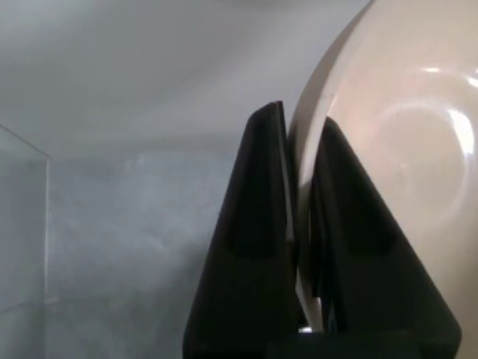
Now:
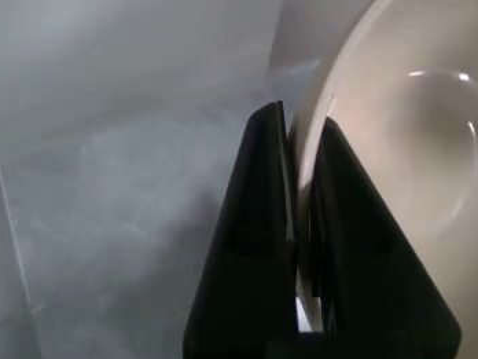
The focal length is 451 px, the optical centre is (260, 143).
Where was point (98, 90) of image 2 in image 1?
[188, 118]
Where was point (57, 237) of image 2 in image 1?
[85, 237]
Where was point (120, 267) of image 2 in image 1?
[136, 276]
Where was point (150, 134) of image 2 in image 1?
[189, 161]
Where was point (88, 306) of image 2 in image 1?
[99, 306]
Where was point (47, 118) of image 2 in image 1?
[132, 132]
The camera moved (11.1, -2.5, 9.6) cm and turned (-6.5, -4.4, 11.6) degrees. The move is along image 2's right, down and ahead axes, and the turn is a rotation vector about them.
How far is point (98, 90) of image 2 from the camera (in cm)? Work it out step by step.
In image 1: (188, 118)
Lens distortion: small
Corrected for the turn = (188, 118) rotated by (6.5, 4.4, -11.6) degrees = (214, 79)
Shift in x = 214 − 98 = 116 px
Pixels from centre = 214 − 260 = -46 px
Depth = (focal length × move right − pixels from centre × move ahead) / shift = (451 × 11.1 − (-46) × 9.6) / 116 = (5006.1 − (-441.6)) / 116 = 5447.7 / 116 = 47.0 cm
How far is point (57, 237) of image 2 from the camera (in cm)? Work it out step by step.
In image 1: (85, 237)
Lens distortion: small
Corrected for the turn = (85, 237) rotated by (6.5, 4.4, -11.6) degrees = (143, 211)
Shift in x = 143 − 57 = 86 px
Pixels from centre = 143 − 260 = -117 px
Depth = (focal length × move right − pixels from centre × move ahead) / shift = (451 × 11.1 − (-117) × 9.6) / 86 = (5006.1 − (-1123.2)) / 86 = 6129.3 / 86 = 71.3 cm
